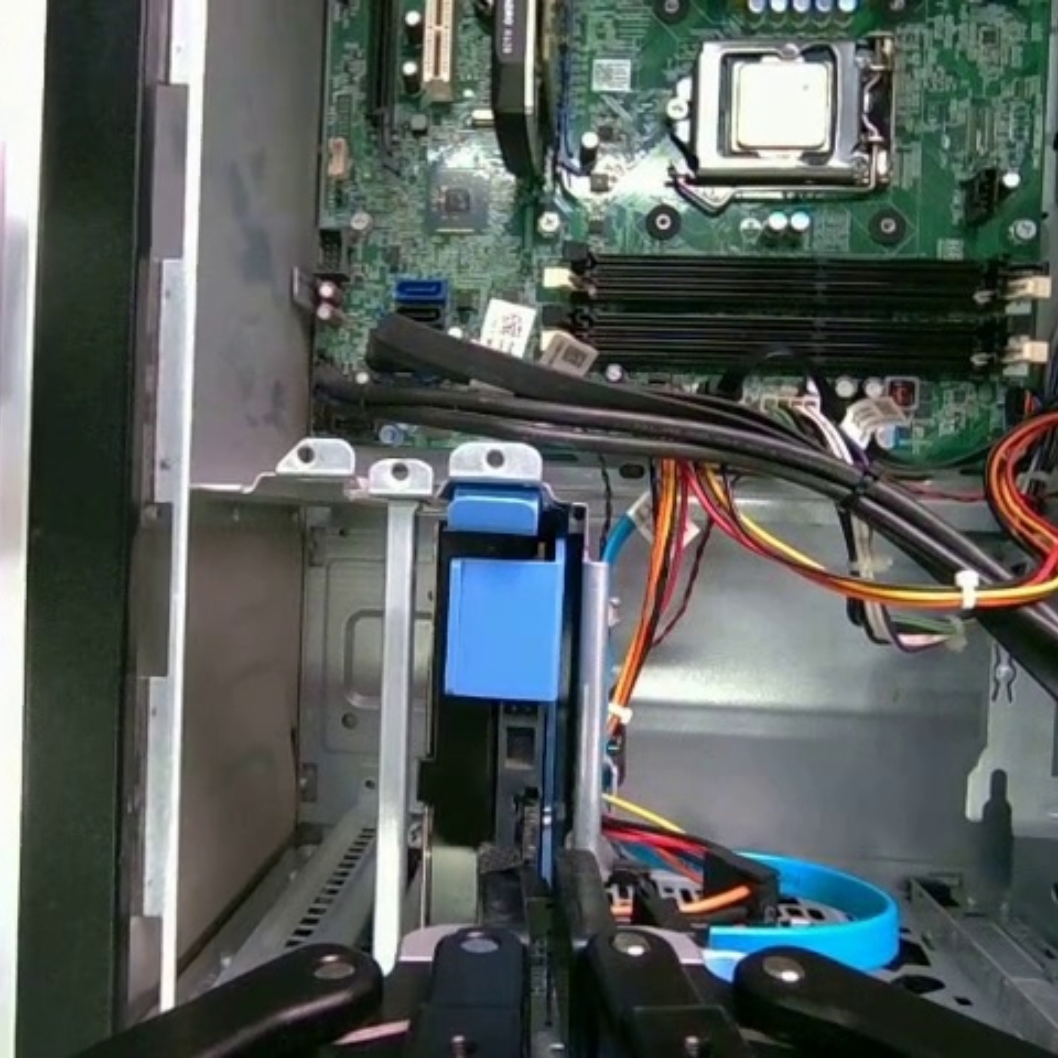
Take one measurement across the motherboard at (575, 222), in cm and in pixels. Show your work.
Actual size: about 24.5 cm
Opposite edges: (319, 218), (1040, 231)
Size in pixels = sqrt((1040 - 319)^2 + (231 - 218)^2) = 721 px
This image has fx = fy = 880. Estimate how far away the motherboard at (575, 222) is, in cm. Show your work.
Depth = focal length * actual size / size in pixels = 880 * 24.5 / 721 = 29.9 cm
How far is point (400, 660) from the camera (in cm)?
16.8
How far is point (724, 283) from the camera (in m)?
0.293
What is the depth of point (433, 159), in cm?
30.5
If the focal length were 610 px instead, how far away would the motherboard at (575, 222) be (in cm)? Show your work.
Depth = focal length * actual size / size in pixels = 610 * 24.5 / 721 = 20.7 cm
